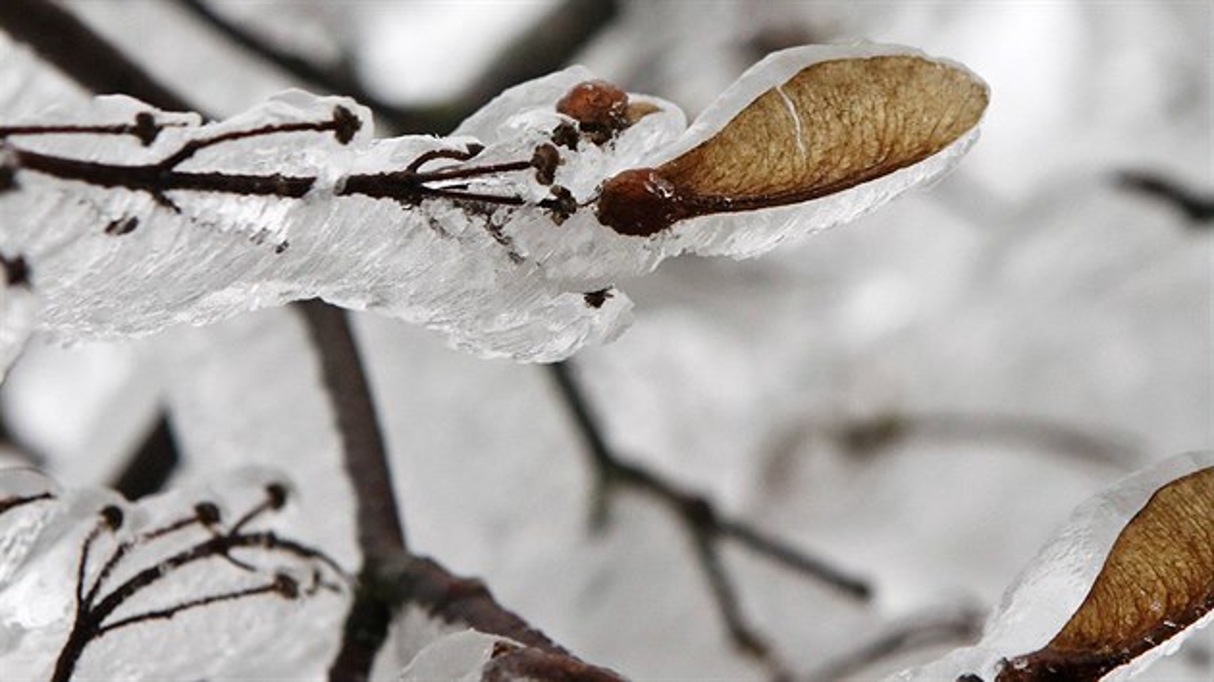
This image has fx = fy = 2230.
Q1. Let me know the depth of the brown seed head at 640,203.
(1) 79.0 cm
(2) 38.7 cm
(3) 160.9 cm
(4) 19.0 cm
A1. 4

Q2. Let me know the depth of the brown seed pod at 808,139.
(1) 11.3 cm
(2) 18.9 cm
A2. 2

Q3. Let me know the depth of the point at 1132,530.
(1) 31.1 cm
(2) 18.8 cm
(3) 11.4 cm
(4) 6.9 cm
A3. 2

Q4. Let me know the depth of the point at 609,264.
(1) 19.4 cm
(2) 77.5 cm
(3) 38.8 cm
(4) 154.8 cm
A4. 1

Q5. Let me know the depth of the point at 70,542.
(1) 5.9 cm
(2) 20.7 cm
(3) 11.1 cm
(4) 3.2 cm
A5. 2

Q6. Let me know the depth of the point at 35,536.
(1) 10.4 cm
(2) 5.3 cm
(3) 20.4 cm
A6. 3

